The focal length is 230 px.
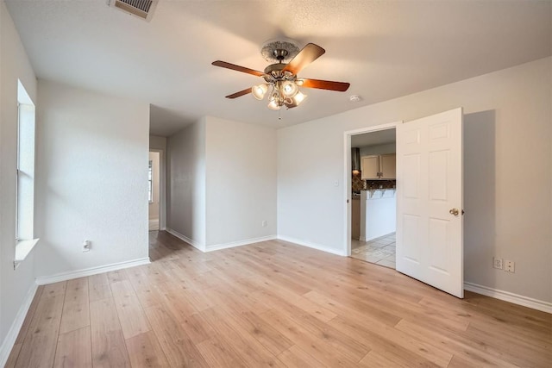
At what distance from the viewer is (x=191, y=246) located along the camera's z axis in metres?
4.48

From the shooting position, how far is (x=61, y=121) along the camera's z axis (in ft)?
9.49

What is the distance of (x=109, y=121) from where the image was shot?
3201mm

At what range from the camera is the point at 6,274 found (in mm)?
1720

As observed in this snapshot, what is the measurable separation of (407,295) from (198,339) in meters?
2.16

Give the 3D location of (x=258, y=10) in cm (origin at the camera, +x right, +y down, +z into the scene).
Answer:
(-12, -119, 159)

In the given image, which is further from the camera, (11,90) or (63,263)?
(63,263)

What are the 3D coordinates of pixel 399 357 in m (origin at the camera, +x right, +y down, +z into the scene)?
(0.87, 1.22, 1.63)

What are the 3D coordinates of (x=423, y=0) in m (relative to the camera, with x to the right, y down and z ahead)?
(0.97, -1.21, 1.52)

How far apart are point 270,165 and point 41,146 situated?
11.6ft

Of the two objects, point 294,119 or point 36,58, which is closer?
point 36,58

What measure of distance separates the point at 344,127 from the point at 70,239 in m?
4.23

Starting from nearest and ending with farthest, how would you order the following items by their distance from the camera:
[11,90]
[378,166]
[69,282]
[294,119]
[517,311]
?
1. [11,90]
2. [517,311]
3. [69,282]
4. [294,119]
5. [378,166]

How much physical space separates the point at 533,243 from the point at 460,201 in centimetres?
72

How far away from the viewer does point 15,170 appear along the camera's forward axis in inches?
81.3

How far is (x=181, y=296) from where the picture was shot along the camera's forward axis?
2518 millimetres

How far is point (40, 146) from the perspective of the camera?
2.76 m

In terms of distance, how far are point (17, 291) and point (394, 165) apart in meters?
7.42

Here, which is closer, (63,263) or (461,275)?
(461,275)

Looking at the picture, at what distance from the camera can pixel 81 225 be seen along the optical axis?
118 inches

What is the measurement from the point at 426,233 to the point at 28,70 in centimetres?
465

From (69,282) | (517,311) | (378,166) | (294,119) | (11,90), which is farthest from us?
(378,166)

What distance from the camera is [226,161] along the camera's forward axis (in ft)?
14.4
